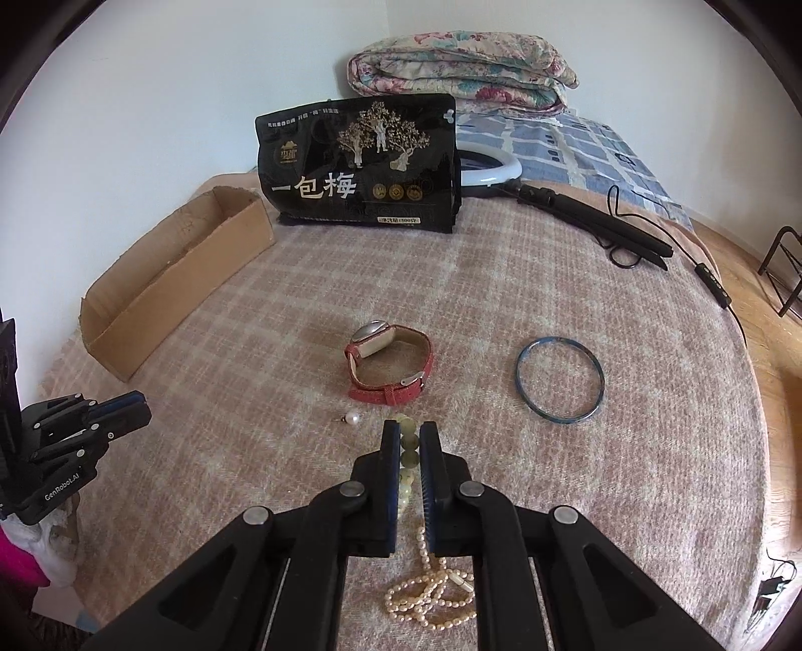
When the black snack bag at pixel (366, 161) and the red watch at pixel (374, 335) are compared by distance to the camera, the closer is the red watch.
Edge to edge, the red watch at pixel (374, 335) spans 5.9 cm.
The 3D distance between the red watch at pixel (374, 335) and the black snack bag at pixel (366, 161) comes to 20.0 cm.
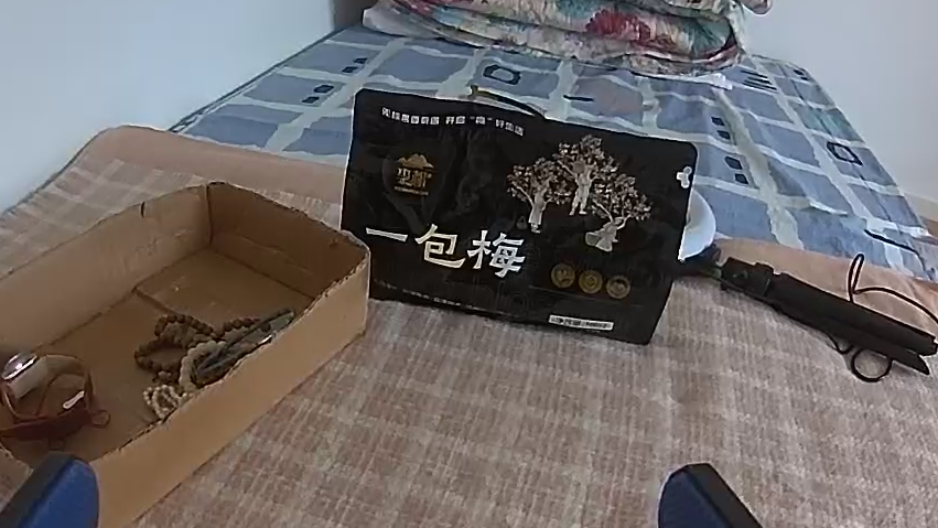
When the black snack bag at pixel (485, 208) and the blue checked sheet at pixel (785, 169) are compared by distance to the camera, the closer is the black snack bag.
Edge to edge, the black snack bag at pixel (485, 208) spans 14.5 cm.
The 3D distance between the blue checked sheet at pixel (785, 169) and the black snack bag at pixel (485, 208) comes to 60.4 cm.
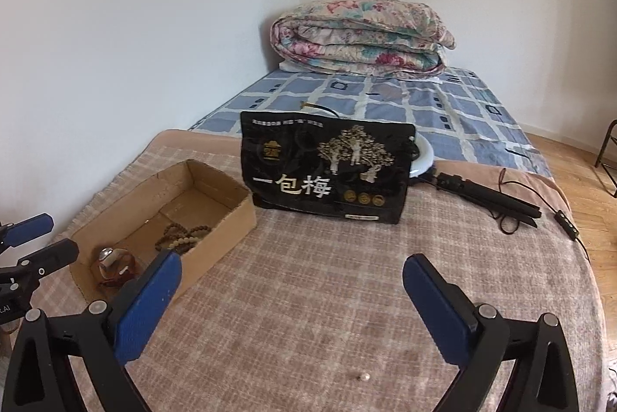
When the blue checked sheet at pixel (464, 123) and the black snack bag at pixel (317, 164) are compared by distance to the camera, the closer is the black snack bag.
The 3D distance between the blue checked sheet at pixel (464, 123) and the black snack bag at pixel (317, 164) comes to 56.0 cm.
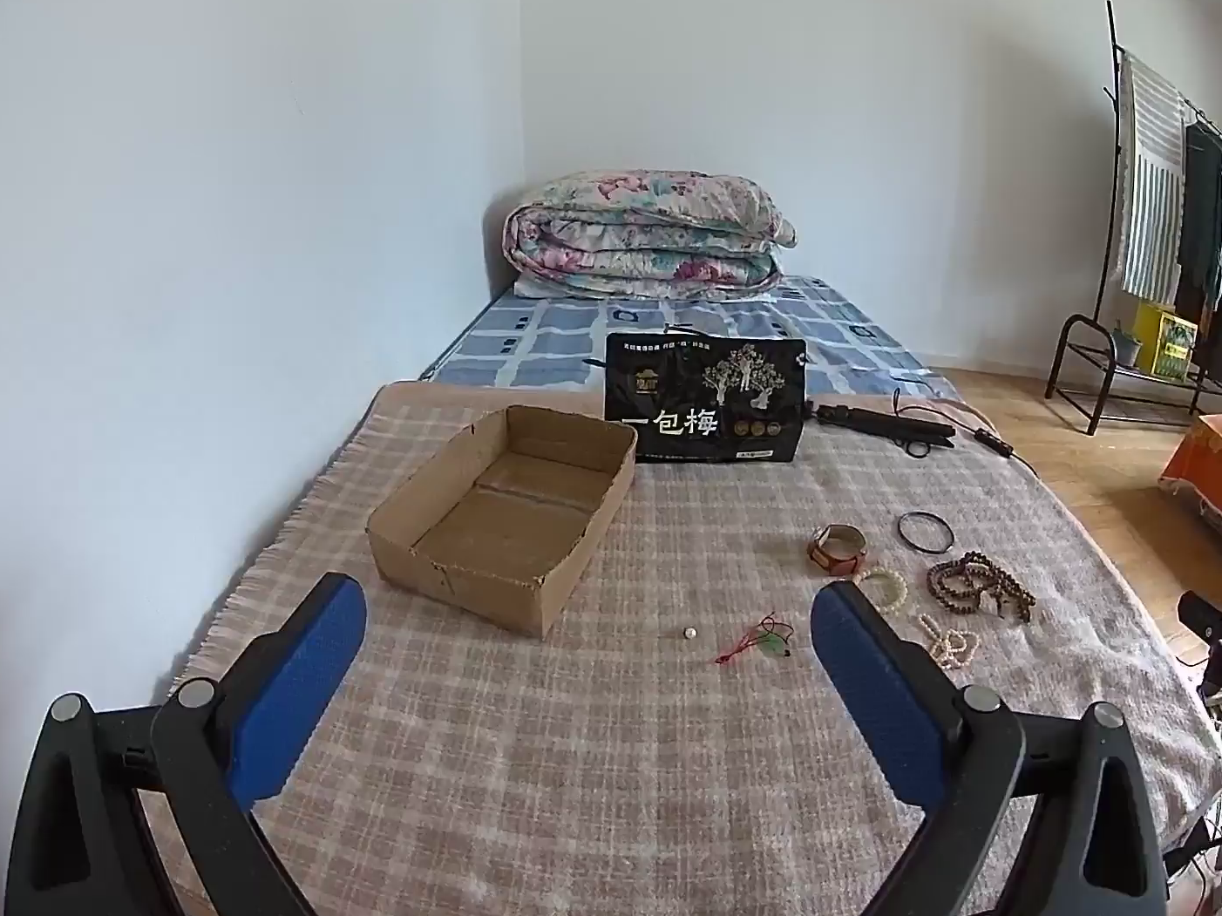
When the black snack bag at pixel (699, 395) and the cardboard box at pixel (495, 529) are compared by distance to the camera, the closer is the cardboard box.
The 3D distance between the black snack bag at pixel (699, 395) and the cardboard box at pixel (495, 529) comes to 27.4 cm.
